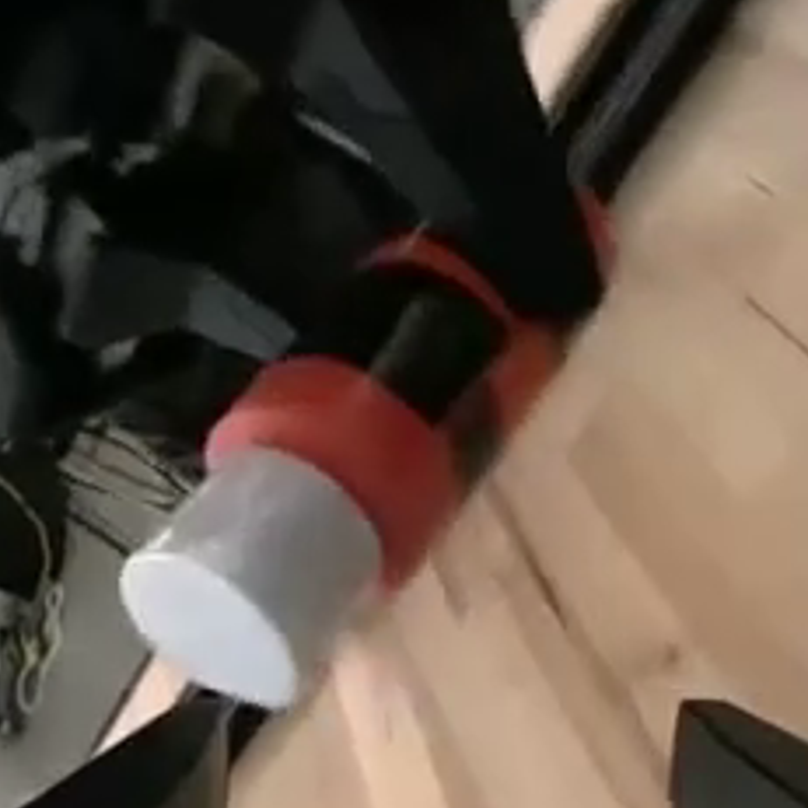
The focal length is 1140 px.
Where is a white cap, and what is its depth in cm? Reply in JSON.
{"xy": [253, 571], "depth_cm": 13.0}
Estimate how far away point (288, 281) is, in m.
0.20
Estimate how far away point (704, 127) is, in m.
0.47
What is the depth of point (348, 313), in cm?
16.0
